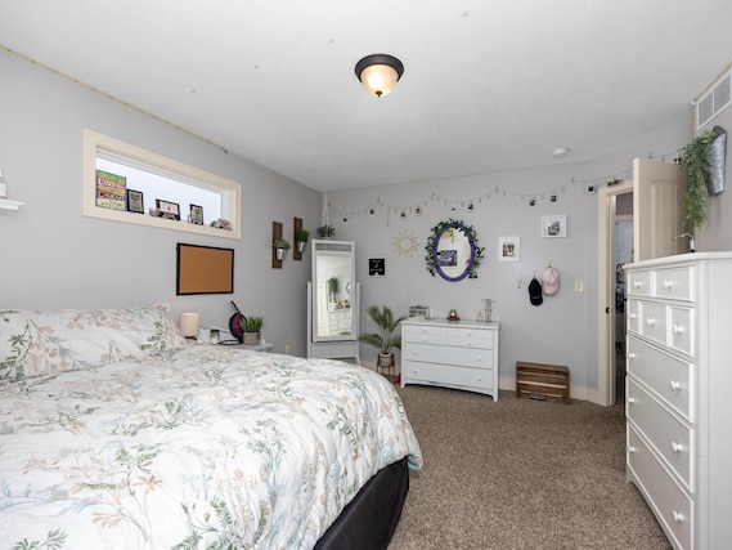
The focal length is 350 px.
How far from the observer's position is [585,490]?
6.79 feet

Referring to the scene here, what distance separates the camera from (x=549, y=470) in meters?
2.28

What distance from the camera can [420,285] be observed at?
4.56 m

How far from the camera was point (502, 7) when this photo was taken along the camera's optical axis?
164cm

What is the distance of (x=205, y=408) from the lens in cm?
123

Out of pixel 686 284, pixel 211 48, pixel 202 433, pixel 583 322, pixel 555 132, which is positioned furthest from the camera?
pixel 583 322

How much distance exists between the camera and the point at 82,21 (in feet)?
5.83

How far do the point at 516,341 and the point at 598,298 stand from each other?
0.97 m

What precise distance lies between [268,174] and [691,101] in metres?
3.82

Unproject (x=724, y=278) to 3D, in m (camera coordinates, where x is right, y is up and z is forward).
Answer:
(1.38, -0.01, 1.33)

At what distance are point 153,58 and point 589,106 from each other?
2949 mm

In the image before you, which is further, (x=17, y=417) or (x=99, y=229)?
(x=99, y=229)

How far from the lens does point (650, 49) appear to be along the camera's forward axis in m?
1.93

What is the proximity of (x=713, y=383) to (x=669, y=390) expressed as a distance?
0.91ft

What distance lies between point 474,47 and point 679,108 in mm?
1866

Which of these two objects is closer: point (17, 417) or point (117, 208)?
point (17, 417)

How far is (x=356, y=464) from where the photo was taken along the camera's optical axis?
54.1 inches

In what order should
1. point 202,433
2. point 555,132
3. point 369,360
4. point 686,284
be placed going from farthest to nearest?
point 369,360, point 555,132, point 686,284, point 202,433

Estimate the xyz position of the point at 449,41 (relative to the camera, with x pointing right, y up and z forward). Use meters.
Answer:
(0.45, 1.26, 1.88)

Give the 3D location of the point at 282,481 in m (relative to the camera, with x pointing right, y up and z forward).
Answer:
(-0.24, -0.59, 1.01)

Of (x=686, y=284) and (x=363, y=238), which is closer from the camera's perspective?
(x=686, y=284)

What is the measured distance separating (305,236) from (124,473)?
12.6 ft

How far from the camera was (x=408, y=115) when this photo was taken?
2721 millimetres
